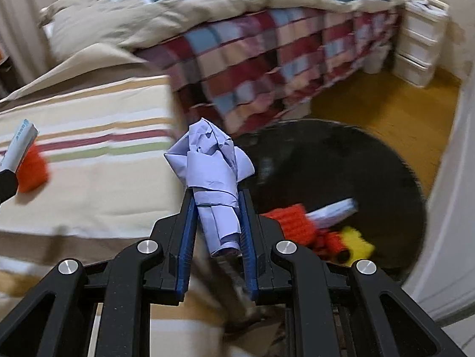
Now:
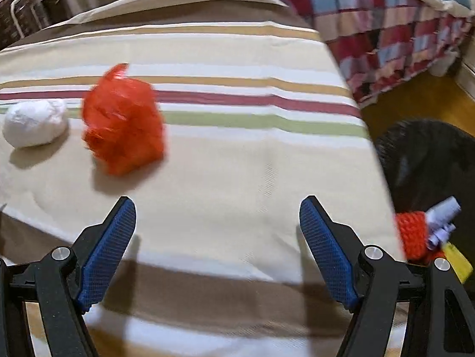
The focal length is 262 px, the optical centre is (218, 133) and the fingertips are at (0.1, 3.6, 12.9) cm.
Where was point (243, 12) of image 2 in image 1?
[114, 74]
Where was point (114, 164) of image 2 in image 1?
[21, 187]
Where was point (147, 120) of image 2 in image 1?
[33, 160]
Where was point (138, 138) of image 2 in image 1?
[30, 171]
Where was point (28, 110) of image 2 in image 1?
out of view
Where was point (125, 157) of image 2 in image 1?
[25, 183]
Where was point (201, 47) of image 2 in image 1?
[81, 108]
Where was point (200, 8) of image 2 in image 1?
[88, 77]
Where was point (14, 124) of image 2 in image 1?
out of view
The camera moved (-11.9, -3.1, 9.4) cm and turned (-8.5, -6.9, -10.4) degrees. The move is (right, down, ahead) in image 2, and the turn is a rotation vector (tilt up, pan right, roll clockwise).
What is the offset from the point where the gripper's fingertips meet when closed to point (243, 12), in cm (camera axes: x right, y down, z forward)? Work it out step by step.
Same point in image 1: (114, 74)
Lens distortion: too large to triangulate
Estimated depth: about 27.1 cm
Right of the camera: about 2.7 cm
Down from the camera: about -13.6 cm
From the fingertips = (right, down, depth) - fingertips = (2.7, -13.6, 27.1) - (0.1, 3.6, 12.9) = (2.6, -17.2, 14.2) cm
Would closing now pinch that exact spot? no
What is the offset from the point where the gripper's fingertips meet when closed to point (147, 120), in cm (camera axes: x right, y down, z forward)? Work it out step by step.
Same point in image 1: (33, 160)
Lens distortion: too large to triangulate
Estimated depth: about 13.9 cm
Right of the camera = (x - centre x) * depth / focal length = (147 - 218) * 13.9 / 262 = -3.8 cm
Down from the camera = (y - centre y) * depth / focal length = (120 - 133) * 13.9 / 262 = -0.7 cm
From the fingertips = (right, down, depth) - fingertips = (-3.8, -0.7, 13.9) - (0.1, 3.6, 12.9) = (-3.9, -4.3, 1.0) cm
Would closing now pinch that exact spot? no
